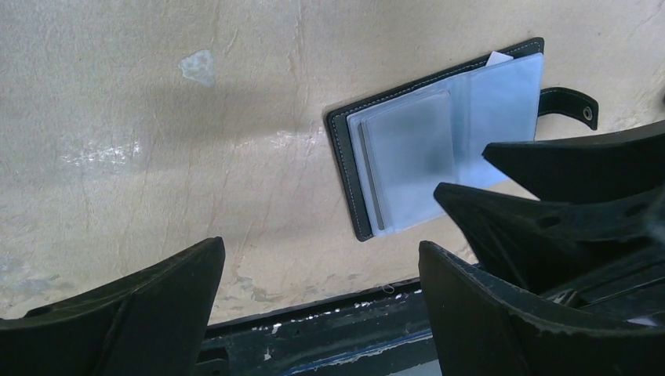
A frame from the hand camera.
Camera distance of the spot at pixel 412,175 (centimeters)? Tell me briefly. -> Looks like 23 centimetres.
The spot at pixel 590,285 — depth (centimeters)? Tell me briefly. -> About 14 centimetres.
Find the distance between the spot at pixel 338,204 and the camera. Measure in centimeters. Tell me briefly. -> Roughly 23 centimetres.
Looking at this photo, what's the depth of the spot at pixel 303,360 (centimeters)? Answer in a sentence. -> I'd say 30 centimetres.
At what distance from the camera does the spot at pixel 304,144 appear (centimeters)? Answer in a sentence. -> The spot at pixel 304,144 sits about 20 centimetres away.
